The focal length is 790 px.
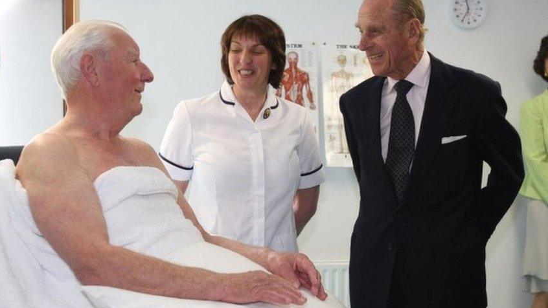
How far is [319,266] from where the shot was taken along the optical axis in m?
4.03

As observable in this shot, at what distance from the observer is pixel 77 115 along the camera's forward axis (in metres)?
1.80

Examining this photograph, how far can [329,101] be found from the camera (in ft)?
13.2

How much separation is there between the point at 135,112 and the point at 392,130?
784mm

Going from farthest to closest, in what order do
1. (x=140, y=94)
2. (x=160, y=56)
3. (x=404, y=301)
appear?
1. (x=160, y=56)
2. (x=404, y=301)
3. (x=140, y=94)

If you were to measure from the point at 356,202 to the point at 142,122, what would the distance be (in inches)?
46.6

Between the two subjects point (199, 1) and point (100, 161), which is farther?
point (199, 1)

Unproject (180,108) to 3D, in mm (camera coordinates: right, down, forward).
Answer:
(-315, -154, 2656)

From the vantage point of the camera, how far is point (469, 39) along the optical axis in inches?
167

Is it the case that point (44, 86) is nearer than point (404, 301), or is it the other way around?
point (404, 301)

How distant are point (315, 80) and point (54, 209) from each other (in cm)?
259

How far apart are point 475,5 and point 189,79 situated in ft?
5.20

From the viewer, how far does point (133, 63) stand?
184cm

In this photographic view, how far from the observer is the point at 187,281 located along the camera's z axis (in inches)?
60.0

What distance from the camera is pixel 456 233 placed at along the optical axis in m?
2.22

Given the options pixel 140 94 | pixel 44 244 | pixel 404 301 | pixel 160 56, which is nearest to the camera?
pixel 44 244

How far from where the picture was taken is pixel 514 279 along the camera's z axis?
14.3 feet

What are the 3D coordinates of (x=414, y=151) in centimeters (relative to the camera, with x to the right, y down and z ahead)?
(40, -1, 223)

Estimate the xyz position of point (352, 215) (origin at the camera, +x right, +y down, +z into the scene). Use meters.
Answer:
(0.41, 0.32, 4.12)

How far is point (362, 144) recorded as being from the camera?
2350 mm

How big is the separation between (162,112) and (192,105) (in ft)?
4.31

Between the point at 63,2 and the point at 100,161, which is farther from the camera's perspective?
the point at 63,2

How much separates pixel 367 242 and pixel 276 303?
2.70 ft
